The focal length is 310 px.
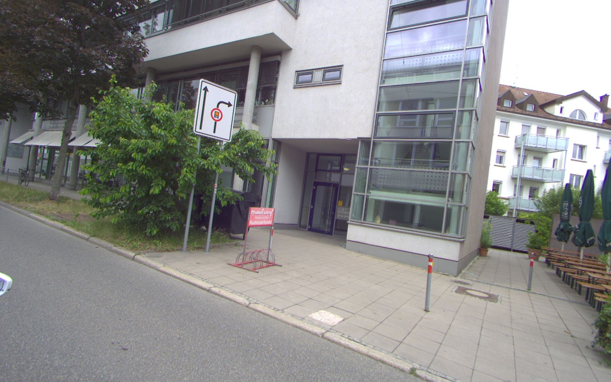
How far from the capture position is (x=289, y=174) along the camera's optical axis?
45.5 ft

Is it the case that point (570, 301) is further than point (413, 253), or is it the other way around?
point (413, 253)

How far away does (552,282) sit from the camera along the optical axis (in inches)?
391

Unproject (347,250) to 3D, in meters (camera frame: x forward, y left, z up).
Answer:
(10.51, -1.37, -1.62)

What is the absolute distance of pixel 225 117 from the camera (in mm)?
7216

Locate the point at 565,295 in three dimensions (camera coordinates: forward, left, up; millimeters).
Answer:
(8041, -6615, -2368)

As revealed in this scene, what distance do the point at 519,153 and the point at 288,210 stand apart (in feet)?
101

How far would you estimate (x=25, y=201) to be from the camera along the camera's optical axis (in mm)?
11294

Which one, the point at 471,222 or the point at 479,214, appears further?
the point at 479,214

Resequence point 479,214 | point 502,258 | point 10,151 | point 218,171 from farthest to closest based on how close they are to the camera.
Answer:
point 10,151 > point 502,258 > point 479,214 > point 218,171

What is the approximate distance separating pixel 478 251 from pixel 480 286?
8.18m

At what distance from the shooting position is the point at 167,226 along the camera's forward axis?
7.09 metres

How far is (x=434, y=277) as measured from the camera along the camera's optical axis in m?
8.25

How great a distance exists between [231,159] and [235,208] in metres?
1.78

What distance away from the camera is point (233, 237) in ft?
32.4

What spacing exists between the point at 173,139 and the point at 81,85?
9.36 m

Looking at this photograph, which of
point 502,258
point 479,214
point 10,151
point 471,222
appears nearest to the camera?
point 471,222

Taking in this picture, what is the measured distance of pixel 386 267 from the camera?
858cm

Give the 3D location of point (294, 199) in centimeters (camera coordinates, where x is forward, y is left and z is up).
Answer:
(1436, 58, -1)

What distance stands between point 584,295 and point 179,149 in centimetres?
1085

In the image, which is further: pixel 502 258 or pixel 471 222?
pixel 502 258

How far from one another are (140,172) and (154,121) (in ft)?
3.89

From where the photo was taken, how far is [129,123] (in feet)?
22.8
